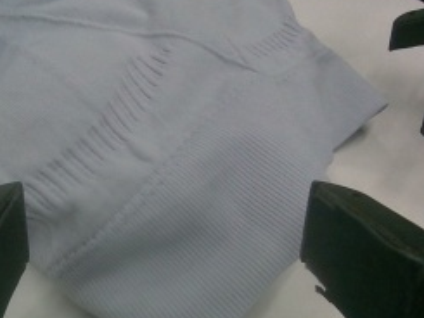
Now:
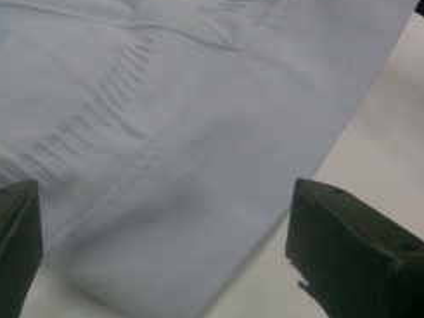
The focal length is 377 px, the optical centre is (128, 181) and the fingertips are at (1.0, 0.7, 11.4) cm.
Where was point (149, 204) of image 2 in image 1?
[158, 232]
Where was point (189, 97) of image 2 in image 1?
[203, 116]
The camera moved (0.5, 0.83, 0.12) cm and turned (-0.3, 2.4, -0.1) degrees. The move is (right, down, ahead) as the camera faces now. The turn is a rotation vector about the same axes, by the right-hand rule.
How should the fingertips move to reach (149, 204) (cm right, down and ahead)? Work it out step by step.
Same point in image 1: (158, 232)
Lens distortion: small
Without the rotation = (158, 232) rotated by (0.3, -2.4, 0.1) degrees = (142, 230)
Parallax in y = 230 - 204 = 26 px
Pixels from centre = 230 - 181 = 49 px
Depth = (focal length * move down - pixels from centre * move ahead) / parallax = (377 * 0.83 - 49 * 0.12) / 26 = (312.91 - 5.88) / 26 = 307.03 / 26 = 11.8 cm
Right of the camera = (x - centre x) * depth / focal length = (149 - 128) * 11.8 / 377 = 0.7 cm
Down from the camera = (y - centre y) * depth / focal length = (204 - 181) * 11.8 / 377 = 0.7 cm
Offset = (right, down, depth) - fingertips = (0.7, 0.7, 11.8) - (1.0, 0.7, 11.4) = (-0.3, 0.0, 0.4) cm
Between the fingers? yes
